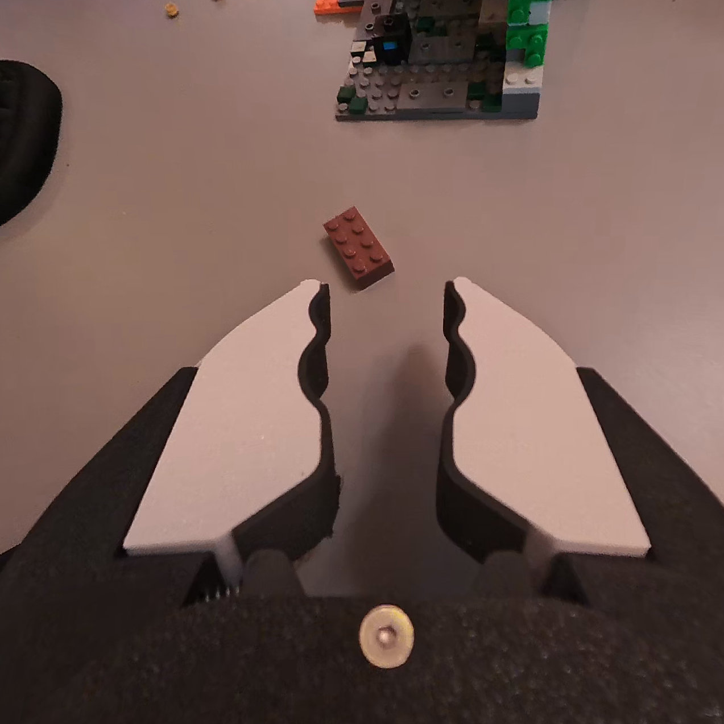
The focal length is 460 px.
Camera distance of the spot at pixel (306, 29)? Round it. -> 25cm.
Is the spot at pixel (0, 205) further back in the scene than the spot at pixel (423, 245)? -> Yes.
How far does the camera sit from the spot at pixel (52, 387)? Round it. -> 21cm.
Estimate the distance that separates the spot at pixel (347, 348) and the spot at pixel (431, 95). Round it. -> 13cm.
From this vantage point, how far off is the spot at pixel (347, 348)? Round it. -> 18cm.
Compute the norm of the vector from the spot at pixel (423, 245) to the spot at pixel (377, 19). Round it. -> 12cm.
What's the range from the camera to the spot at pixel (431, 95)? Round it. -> 20cm.
